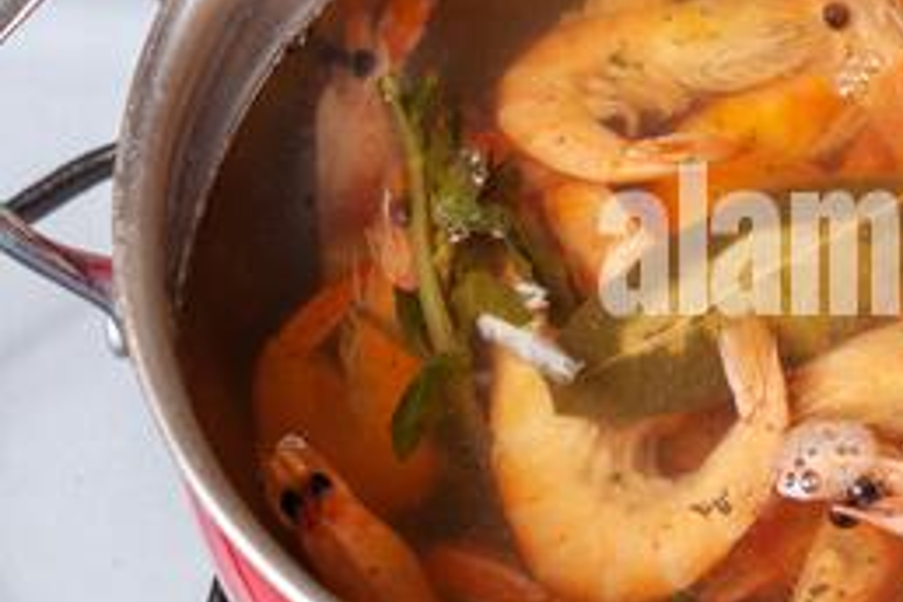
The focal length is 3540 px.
Looking at the picture, what's the actual width of the bay leaf seen at (691, 341)?
Answer:
1.2 inches
